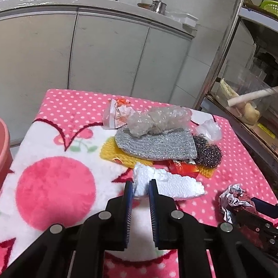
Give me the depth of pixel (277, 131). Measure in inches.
20.8 inches
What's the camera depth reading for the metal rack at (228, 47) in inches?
16.7 inches
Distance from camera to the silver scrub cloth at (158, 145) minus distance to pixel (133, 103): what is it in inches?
-5.0 inches
